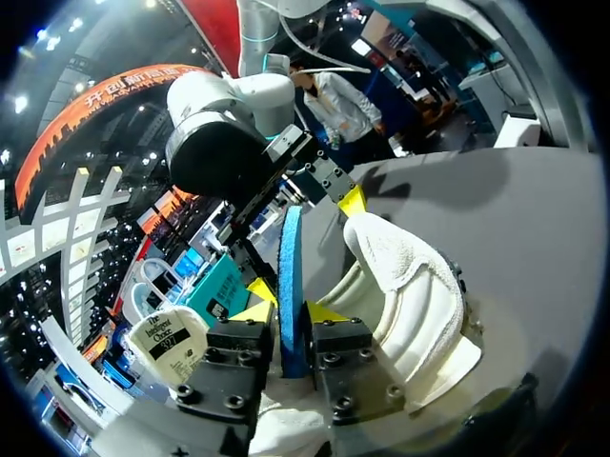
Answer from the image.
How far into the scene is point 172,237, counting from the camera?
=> 17.8 feet
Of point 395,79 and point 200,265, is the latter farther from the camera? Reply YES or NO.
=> YES
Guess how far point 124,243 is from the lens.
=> 16.0 feet
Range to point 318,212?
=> 2.5 feet
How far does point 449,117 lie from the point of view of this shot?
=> 7.2 feet
